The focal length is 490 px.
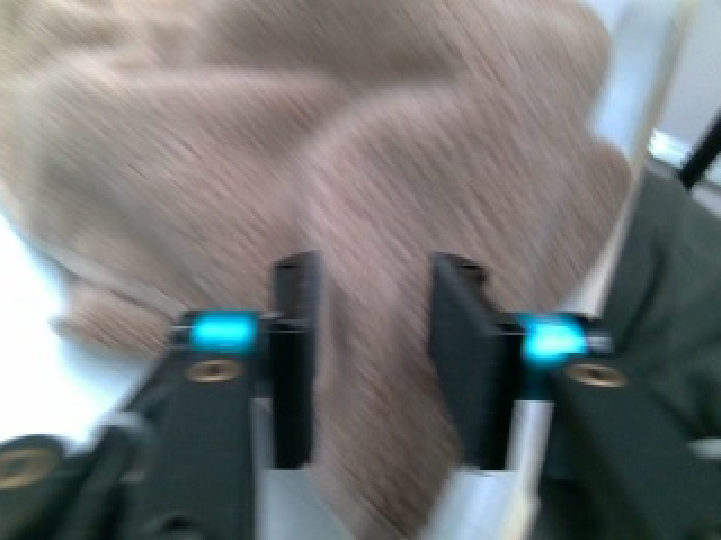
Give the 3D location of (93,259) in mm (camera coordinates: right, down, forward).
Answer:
(-85, -3, 149)

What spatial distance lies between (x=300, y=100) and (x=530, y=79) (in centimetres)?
6.8

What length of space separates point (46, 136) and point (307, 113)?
89mm

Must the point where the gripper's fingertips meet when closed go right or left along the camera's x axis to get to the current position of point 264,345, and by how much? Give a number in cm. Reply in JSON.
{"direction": "left", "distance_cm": 1.8}

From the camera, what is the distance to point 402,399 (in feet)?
0.34

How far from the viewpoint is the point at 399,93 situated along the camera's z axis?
15.3cm

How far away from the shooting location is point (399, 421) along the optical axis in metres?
0.10

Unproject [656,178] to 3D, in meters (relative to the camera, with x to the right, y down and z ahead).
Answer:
(0.184, -0.057, 0.316)

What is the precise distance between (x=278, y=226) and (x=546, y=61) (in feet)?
0.30

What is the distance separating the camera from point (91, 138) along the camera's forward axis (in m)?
0.15

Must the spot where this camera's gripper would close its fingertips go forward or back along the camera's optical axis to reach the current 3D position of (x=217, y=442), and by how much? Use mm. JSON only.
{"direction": "back", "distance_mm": 57}

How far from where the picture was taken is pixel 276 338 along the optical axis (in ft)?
0.26

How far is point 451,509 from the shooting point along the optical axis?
0.14 metres

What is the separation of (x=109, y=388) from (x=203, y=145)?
0.271 feet

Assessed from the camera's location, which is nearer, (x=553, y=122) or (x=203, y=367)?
(x=203, y=367)

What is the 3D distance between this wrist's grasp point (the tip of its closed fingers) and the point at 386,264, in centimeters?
1.2

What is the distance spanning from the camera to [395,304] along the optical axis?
0.12 meters

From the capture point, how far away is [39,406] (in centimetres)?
14.5

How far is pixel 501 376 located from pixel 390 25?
0.12 metres

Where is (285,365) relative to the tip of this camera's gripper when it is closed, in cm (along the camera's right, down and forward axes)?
(-1.5, 0.9, -3.3)

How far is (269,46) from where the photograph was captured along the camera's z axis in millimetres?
155

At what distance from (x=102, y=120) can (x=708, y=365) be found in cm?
30.1

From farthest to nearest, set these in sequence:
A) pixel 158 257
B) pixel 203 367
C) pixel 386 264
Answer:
pixel 158 257
pixel 386 264
pixel 203 367

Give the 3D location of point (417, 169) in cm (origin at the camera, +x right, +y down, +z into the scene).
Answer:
(1.6, -2.8, 13.7)

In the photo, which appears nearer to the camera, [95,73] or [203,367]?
[203,367]

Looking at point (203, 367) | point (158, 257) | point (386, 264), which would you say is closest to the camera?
point (203, 367)
